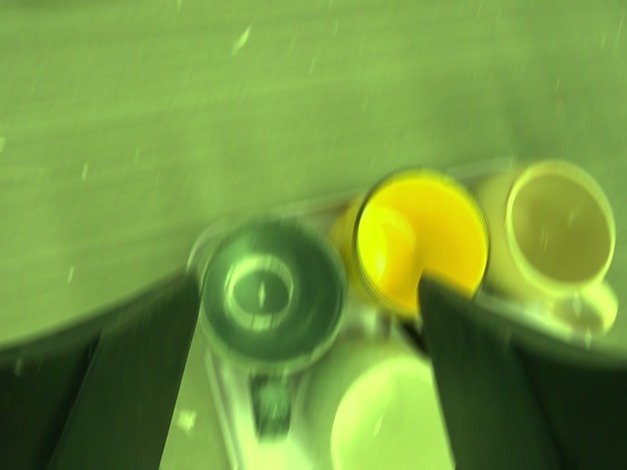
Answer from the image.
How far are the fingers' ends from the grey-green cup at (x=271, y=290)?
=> I estimate 13.1 centimetres.
